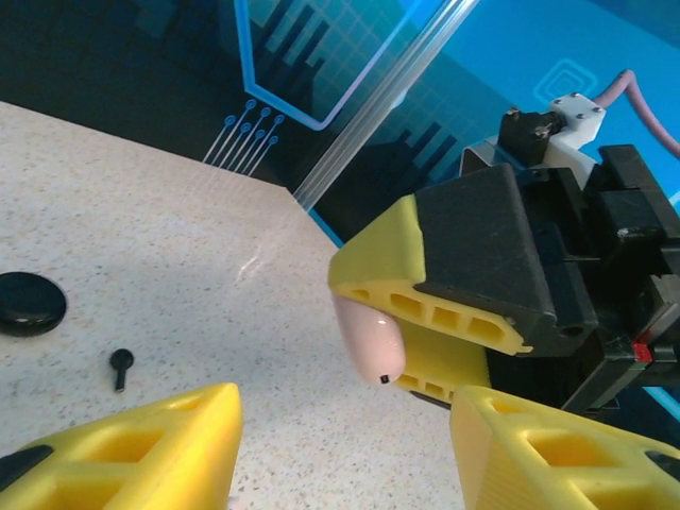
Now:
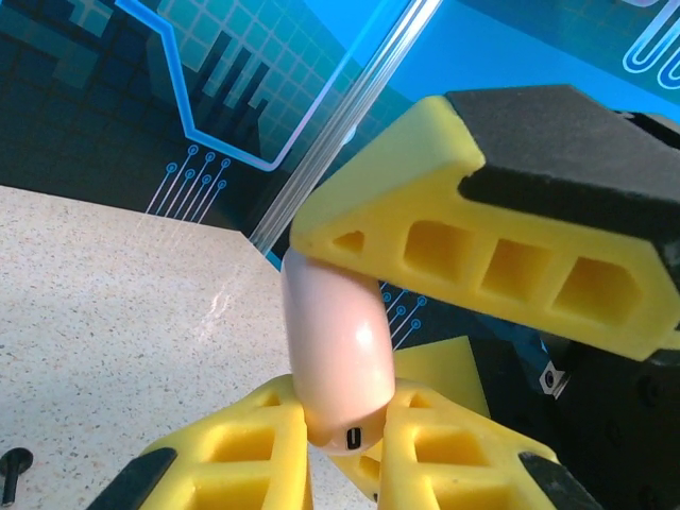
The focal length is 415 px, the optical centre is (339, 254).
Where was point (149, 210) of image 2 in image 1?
[206, 160]
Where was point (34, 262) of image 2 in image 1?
[116, 198]
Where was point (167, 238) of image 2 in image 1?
[222, 187]
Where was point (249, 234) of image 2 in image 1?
[293, 190]
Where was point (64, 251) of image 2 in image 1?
[138, 190]
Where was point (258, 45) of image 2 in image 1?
[322, 3]
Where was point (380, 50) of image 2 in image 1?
[439, 13]
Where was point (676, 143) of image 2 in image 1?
moved
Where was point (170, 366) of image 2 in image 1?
[232, 301]
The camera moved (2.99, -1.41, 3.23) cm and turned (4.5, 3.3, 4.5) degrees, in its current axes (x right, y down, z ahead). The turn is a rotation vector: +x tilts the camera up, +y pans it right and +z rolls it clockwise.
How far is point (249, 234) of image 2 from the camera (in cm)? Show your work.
Match in image 1: (293, 190)
Lens distortion: small
With the camera's turn undone = (293, 190) rotated by (-4.5, -3.3, -4.5) degrees = (266, 227)
Disparity in x = 266 - 249 = 17 px
Pixels from centre = 266 - 339 = -73 px
Depth = (focal length * move right - pixels from centre * move ahead) / disparity = (415 * 2.99 - (-73) * 3.23) / 17 = (1240.85 - (-235.79)) / 17 = 1476.64 / 17 = 86.9 cm
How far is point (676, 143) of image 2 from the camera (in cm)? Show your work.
Match in image 1: it moved, so can't triangulate
Depth by eye ≈ 8.4 cm
